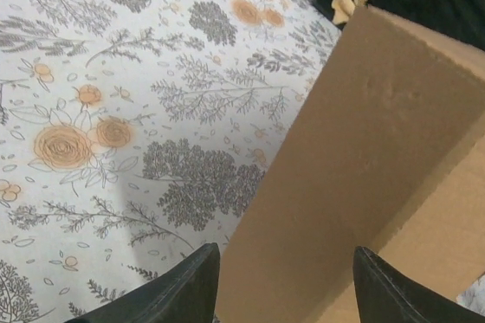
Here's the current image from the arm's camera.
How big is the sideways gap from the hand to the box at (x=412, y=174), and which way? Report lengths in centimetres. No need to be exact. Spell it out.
right by five centimetres
